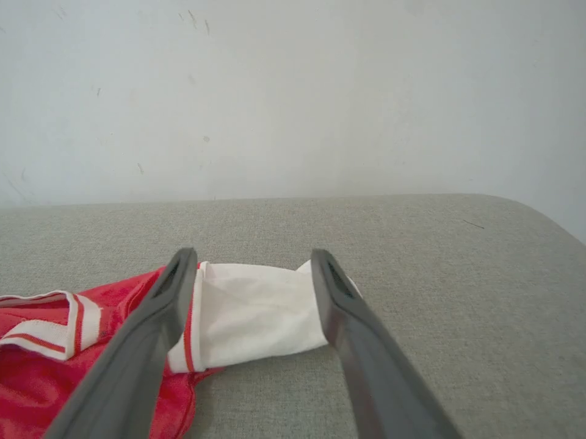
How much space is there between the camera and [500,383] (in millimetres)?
192

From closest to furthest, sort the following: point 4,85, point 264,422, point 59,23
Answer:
point 264,422 → point 59,23 → point 4,85

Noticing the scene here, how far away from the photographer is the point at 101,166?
477 mm

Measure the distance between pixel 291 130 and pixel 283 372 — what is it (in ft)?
1.173

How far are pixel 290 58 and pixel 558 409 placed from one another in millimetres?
420

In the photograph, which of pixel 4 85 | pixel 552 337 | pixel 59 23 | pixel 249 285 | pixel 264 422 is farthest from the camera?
pixel 4 85

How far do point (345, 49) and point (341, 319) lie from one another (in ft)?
1.338

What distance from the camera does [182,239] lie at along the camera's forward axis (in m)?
0.296

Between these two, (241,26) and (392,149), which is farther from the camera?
(392,149)

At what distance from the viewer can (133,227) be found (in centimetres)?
31.6

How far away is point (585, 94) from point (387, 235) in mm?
390

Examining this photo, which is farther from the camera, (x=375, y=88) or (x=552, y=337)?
(x=375, y=88)

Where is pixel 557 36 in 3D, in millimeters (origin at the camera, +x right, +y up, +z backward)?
(335, 233, -404)

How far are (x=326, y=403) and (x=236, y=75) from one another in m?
0.397

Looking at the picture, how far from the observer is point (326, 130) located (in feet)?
1.514

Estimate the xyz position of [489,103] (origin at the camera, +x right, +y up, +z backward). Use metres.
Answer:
(0.275, 0.163, -0.452)

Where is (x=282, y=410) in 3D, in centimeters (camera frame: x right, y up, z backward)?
(-0.6, -10.7, -16.8)

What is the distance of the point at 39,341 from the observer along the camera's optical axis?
15.2cm

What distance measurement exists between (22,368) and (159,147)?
37.1 centimetres

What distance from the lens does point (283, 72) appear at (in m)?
0.411

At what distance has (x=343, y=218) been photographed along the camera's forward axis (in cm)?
34.3

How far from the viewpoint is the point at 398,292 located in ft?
0.817

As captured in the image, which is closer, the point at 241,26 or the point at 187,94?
the point at 241,26
